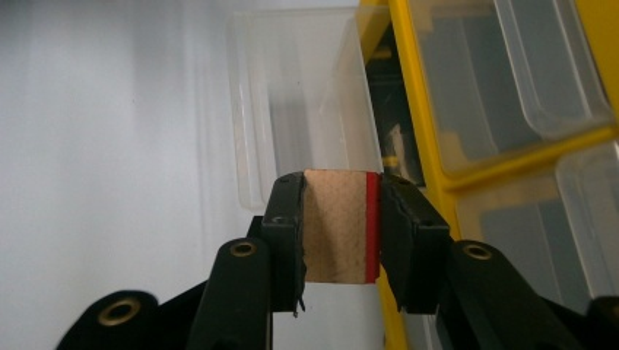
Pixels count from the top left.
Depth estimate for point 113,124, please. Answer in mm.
265 millimetres.
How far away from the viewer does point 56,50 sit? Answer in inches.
10.7 inches.
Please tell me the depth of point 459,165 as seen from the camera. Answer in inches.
6.0 inches.
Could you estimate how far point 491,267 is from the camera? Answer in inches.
2.4 inches.
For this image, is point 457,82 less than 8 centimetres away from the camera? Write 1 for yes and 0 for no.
0
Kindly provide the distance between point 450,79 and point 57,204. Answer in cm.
29.0 centimetres.
